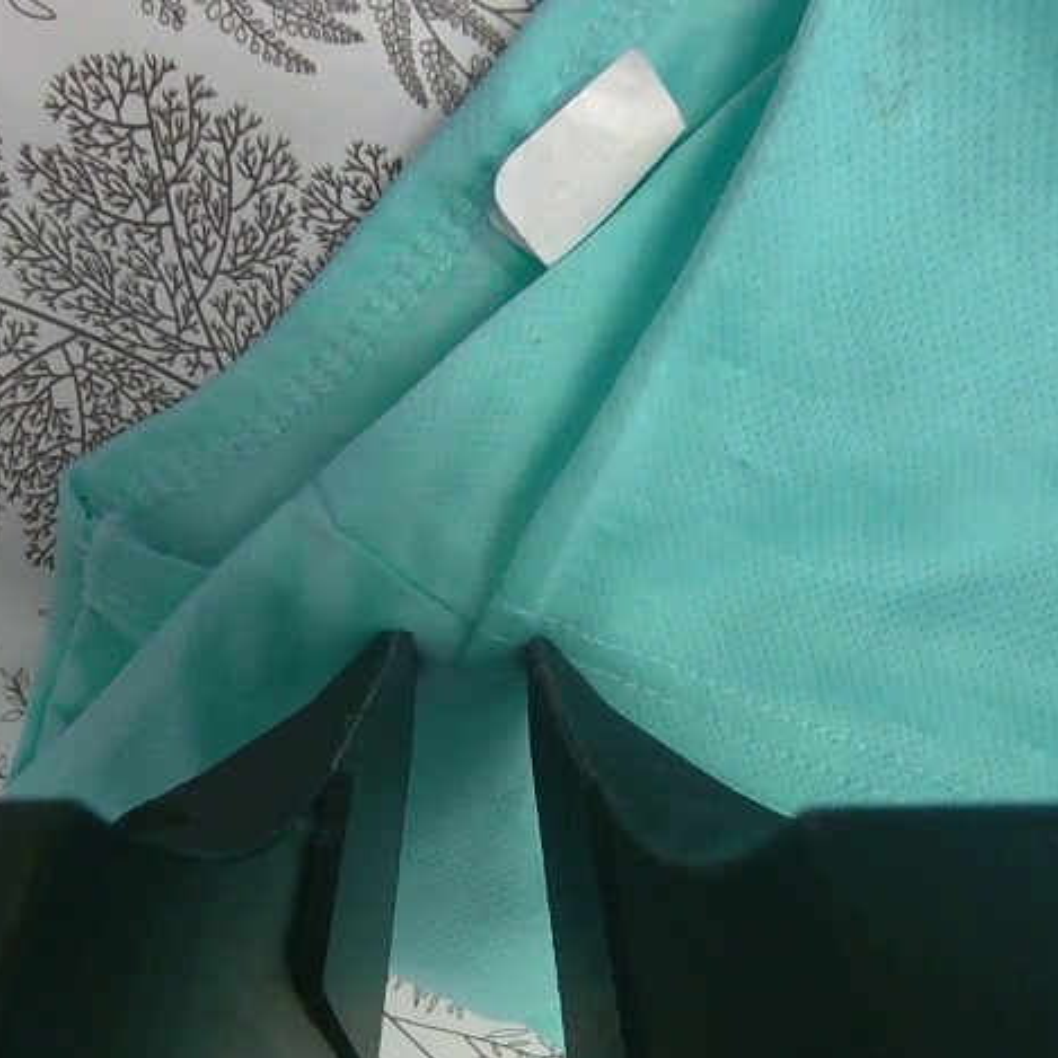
Can I get the width of the white label at pixel column 576, row 159? A rough figure will do. Use a full sentence.
The white label at pixel column 576, row 159 is approximately 16 millimetres in width.
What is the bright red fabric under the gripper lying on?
The fabric is teal, not red, and it lies on a white surface with a dark plant pattern.
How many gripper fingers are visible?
Two
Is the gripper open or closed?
Partly open
